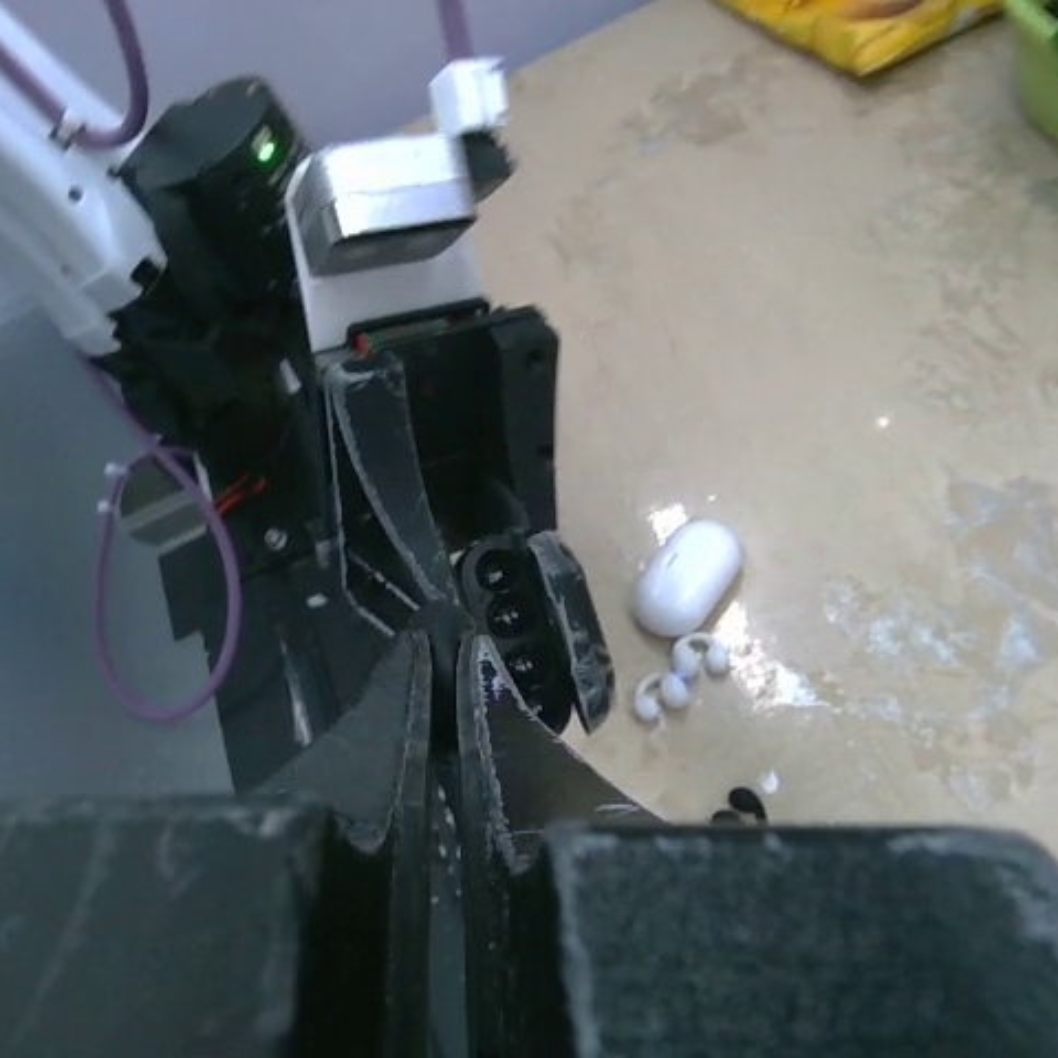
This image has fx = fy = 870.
The estimated length of the white charging case near [691, 574] is 7 cm.
Measured from the camera, the white charging case near [691, 574] is 44 cm away.
The width across the white charging case near [691, 574] works out to 4 cm.
